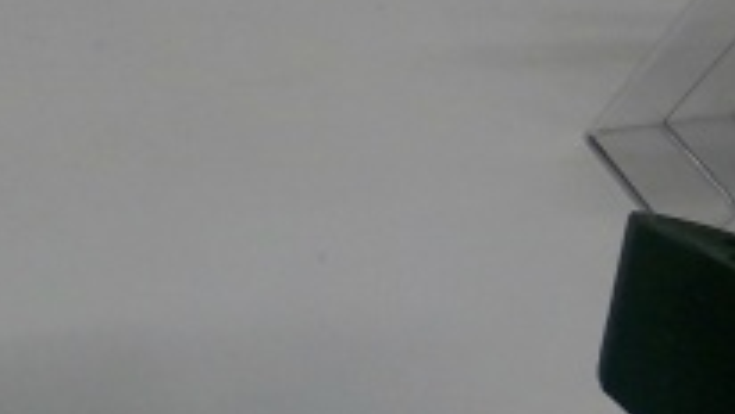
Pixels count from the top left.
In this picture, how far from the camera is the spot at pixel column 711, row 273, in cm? 9 cm
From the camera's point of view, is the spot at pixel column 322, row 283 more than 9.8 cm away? yes
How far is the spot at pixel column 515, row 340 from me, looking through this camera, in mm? 233 mm
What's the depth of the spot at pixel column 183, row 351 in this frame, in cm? 19 cm
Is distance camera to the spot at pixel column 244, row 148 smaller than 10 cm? no
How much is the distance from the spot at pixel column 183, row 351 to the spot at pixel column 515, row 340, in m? 0.10 m
